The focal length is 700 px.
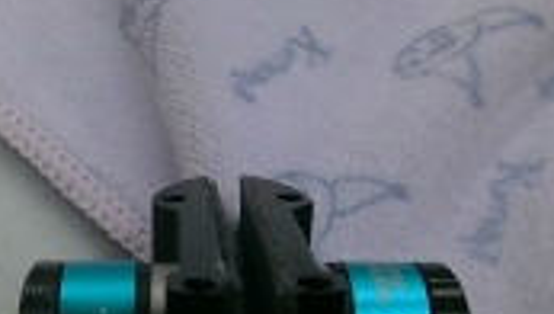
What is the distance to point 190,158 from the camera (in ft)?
0.374

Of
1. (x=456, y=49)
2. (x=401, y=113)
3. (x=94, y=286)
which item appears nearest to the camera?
(x=94, y=286)

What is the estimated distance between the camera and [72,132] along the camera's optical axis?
0.115 m

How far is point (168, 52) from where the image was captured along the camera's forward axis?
5.13 inches

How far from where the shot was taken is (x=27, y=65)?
0.124 m

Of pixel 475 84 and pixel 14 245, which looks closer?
pixel 14 245

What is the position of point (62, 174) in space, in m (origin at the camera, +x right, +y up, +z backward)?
(-0.033, -0.003, -0.104)

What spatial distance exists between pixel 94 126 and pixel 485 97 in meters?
0.083

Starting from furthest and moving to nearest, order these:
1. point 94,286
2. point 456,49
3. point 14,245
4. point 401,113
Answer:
point 456,49 > point 401,113 > point 14,245 > point 94,286

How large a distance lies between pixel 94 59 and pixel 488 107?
0.082 metres

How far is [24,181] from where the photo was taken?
111 mm

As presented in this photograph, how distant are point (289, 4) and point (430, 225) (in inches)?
2.48

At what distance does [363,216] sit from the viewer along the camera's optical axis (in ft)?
0.396

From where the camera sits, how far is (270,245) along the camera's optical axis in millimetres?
86

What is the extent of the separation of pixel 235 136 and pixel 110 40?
3.3 centimetres

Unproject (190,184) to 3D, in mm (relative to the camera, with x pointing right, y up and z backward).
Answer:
(-13, -4, -102)

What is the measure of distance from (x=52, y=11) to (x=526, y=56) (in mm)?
108

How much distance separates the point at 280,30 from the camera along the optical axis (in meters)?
0.154

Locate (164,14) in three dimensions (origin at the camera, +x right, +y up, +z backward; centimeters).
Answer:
(-2.2, 2.8, -13.7)

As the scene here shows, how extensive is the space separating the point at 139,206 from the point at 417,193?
5.1 centimetres

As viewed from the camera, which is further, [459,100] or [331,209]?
[459,100]

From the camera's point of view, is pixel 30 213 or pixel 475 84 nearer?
pixel 30 213

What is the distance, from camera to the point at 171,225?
9.3cm
